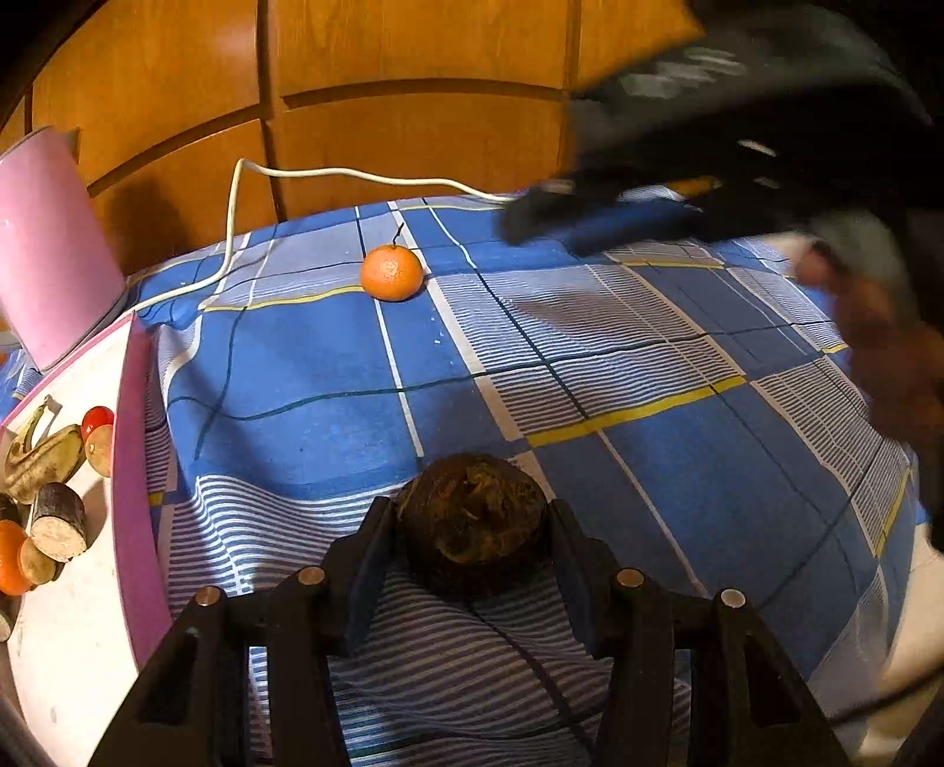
### Estimate the brown hairy coconut at pixel column 470, row 517's real width, not how big it looks in the image.
approx. 4.3 cm

### In the actual world, the brown hairy coconut at pixel column 470, row 517 is how far from the orange fruit at pixel column 391, row 270?
approx. 16.6 cm

### How far away from the viewer does the brown hairy coconut at pixel column 470, row 517 sit?
approx. 9.9 cm

### i need the depth for the orange fruit at pixel column 391, row 270
approx. 20.8 cm

